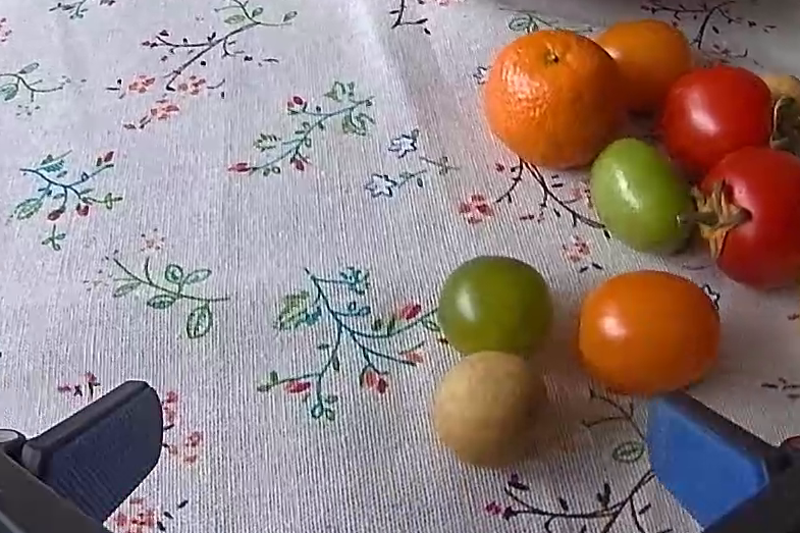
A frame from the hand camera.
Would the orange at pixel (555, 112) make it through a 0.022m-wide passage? no
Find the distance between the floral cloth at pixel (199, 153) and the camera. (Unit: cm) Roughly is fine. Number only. 23
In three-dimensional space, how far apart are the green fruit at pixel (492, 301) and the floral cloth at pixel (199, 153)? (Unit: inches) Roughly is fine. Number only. 4
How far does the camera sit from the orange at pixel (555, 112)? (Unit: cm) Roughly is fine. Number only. 21
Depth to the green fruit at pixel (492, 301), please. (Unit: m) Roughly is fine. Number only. 0.17
